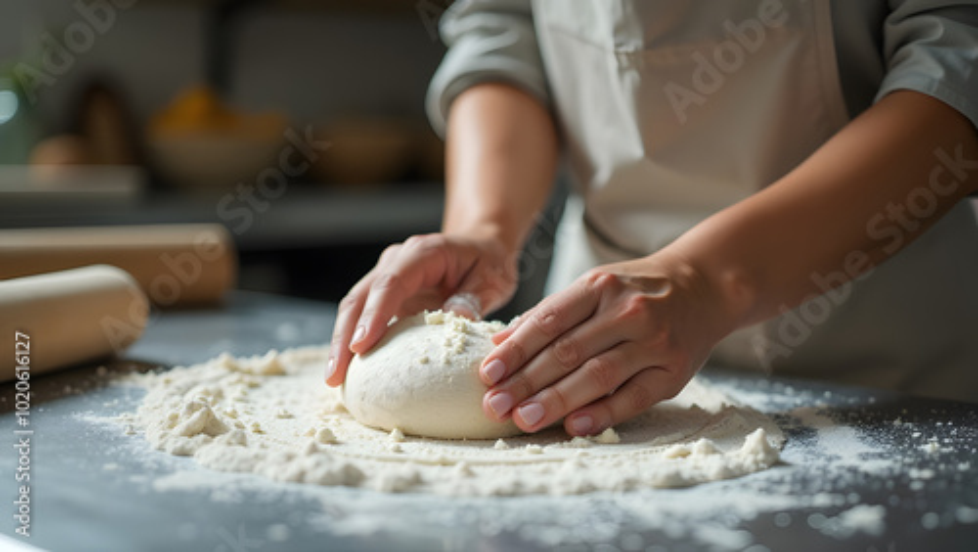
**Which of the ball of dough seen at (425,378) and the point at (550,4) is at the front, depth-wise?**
ball of dough seen at (425,378)

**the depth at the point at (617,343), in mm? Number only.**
1071

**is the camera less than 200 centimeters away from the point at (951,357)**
Yes.

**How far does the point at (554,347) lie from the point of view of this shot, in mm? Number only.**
1060

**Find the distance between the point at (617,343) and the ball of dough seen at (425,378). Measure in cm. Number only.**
13.6

